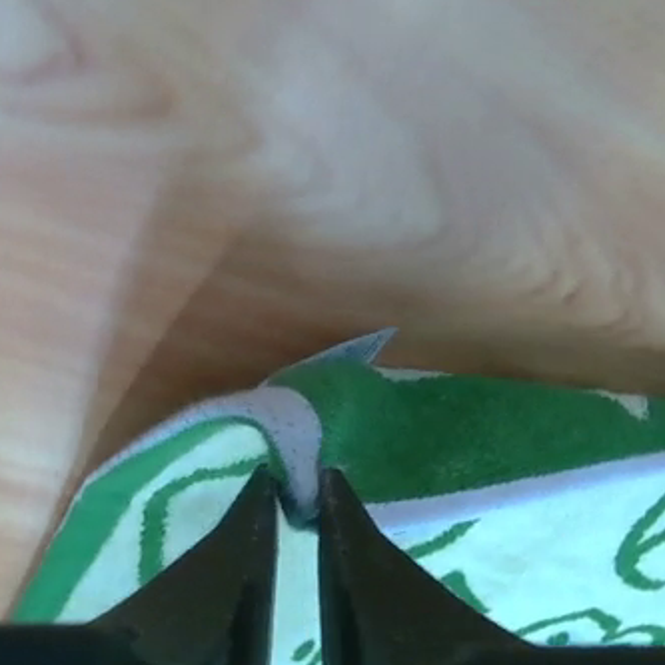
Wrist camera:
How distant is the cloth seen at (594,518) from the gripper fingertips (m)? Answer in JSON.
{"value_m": 0.157}

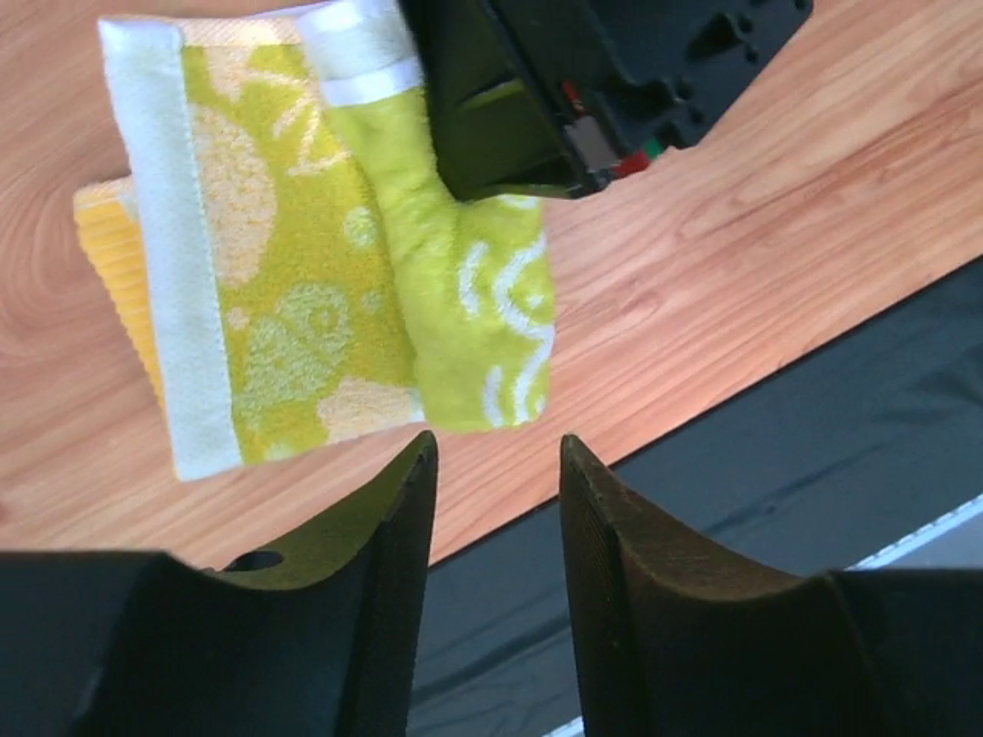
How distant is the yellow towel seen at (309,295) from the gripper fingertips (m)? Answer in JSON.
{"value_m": 0.087}

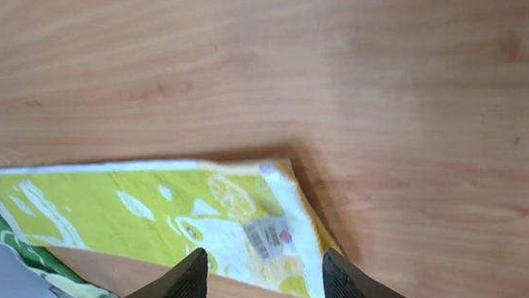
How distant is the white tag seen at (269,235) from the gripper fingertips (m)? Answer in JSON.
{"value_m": 0.098}

